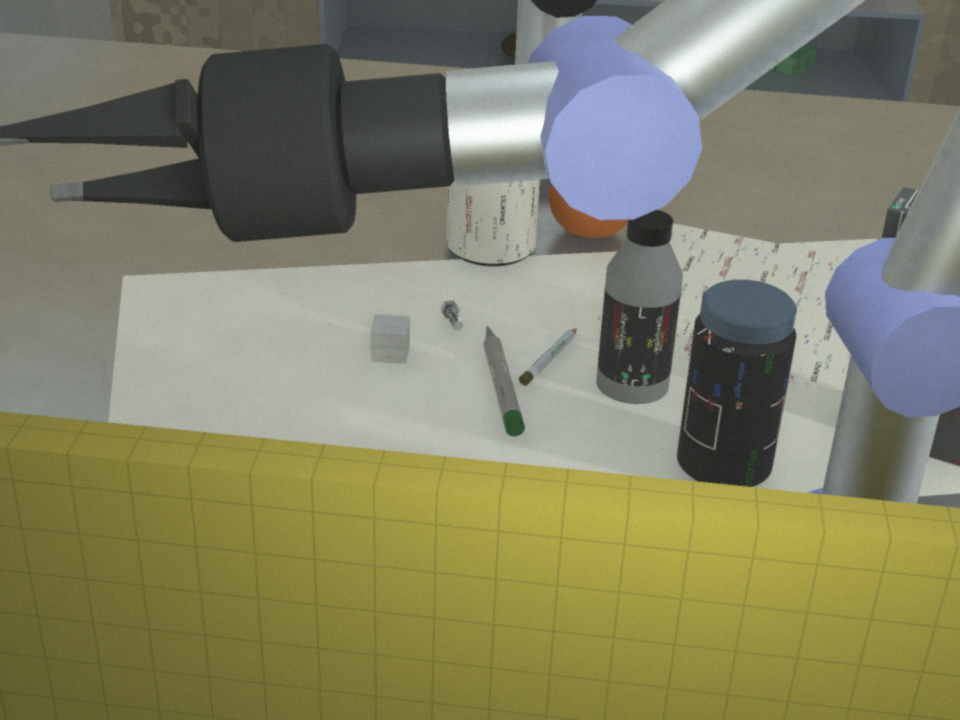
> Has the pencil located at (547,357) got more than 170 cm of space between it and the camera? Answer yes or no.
No
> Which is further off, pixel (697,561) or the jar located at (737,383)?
The jar located at (737,383)
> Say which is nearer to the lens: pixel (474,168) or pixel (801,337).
Pixel (474,168)
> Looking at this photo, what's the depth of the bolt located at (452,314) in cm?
About 105.1 cm
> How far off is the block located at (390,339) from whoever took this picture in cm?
About 99.8 cm
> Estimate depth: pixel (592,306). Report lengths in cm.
About 108.8 cm
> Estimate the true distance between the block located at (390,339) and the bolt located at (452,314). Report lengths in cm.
About 7.1 cm
